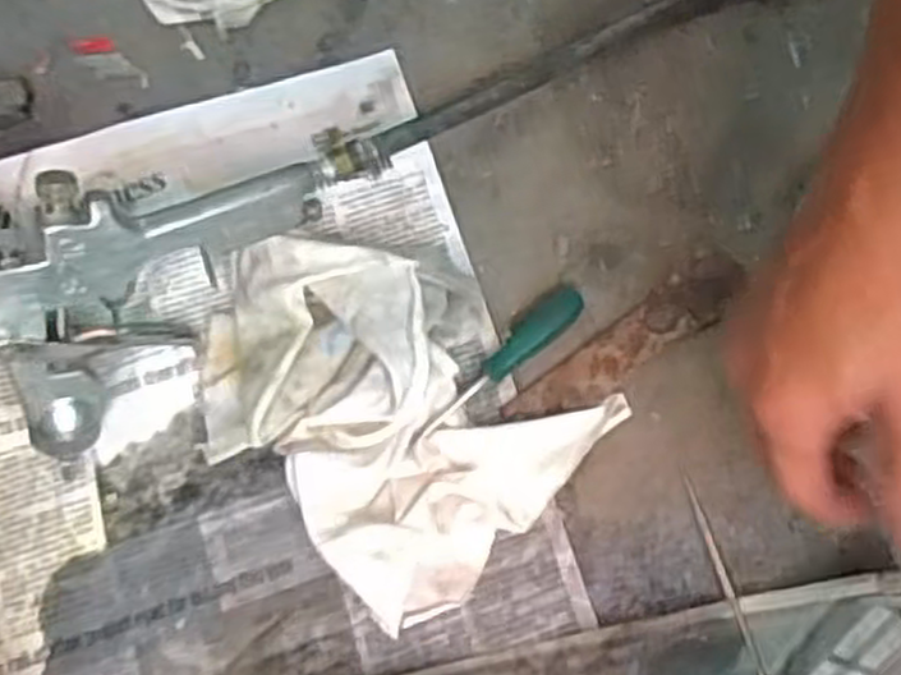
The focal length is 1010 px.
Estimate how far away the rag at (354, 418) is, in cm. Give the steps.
Endpoints: (234, 258), (538, 521)
Real size ~ 19.8 cm
Size in pixels = sqrt((538 - 234)**2 + (521 - 258)**2) = 402 px
Distance = focal length * real size / size in pixels = 1010 * 19.8 / 402 = 49.7 cm
